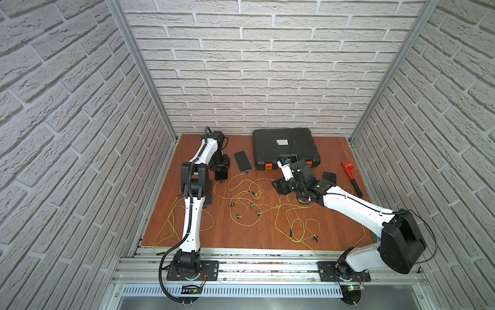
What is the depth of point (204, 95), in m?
1.041
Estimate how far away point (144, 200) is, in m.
0.949
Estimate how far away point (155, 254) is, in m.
0.815
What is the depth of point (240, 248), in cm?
81.8
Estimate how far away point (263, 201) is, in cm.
95.6
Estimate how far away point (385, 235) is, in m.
0.429
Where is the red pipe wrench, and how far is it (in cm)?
(348, 166), 107.7 cm
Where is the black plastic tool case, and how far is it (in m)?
(299, 144), 1.110 m
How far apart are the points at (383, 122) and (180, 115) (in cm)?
114.3
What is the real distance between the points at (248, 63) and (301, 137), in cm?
52.7
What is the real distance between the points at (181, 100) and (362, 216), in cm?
101.9
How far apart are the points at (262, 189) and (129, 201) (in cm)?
62.1
